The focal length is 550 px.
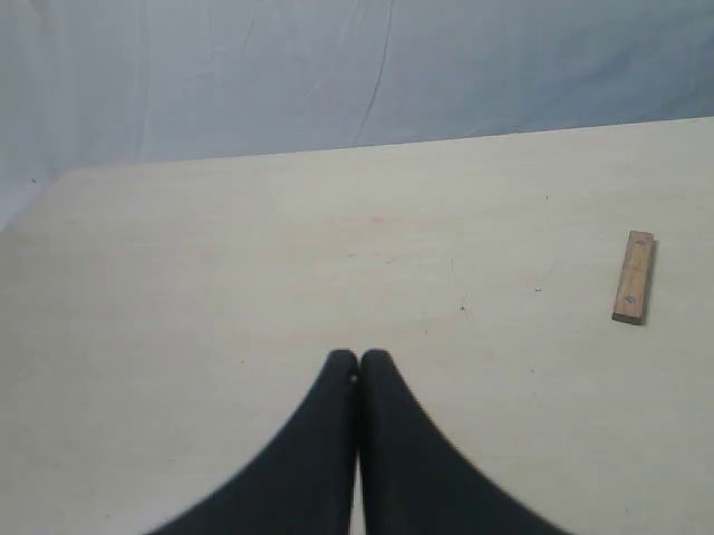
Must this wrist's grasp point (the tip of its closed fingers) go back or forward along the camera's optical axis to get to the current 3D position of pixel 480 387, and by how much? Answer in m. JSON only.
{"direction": "forward", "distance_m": 0.217}

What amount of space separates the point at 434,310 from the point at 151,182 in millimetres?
405

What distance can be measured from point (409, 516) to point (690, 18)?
2.531 ft

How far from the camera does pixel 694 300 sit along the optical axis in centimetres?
38.2

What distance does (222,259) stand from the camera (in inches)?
19.35

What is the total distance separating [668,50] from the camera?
2.218 ft

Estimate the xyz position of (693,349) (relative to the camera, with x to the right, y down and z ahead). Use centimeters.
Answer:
(21.1, 6.7, 34.6)

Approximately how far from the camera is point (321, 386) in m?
0.098

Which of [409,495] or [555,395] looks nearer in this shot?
[409,495]

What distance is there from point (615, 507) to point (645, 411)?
0.218 feet

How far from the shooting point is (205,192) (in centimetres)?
60.9

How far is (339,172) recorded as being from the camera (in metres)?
0.614

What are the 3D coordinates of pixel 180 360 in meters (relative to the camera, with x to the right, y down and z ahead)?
(-0.123, 0.083, 0.387)

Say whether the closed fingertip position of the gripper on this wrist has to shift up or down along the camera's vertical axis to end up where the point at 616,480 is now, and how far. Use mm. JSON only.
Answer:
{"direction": "down", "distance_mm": 88}

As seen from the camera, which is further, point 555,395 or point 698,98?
point 698,98

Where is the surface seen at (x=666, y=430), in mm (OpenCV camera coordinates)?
(169, 102, 301)

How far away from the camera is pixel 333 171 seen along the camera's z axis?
619mm

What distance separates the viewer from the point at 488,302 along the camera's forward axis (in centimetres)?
39.9

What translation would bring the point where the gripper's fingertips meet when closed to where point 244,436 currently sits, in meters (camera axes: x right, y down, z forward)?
(-0.067, 0.082, 0.206)

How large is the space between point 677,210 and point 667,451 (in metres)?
0.260

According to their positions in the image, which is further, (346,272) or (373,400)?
(346,272)

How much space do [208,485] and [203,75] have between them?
0.515 m

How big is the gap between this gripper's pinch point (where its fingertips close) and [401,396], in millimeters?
26

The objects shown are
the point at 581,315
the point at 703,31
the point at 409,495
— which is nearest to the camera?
the point at 409,495

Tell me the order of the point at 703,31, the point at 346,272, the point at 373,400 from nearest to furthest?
the point at 373,400, the point at 346,272, the point at 703,31

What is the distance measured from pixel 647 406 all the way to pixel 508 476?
9.6cm

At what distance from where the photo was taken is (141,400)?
0.360 metres
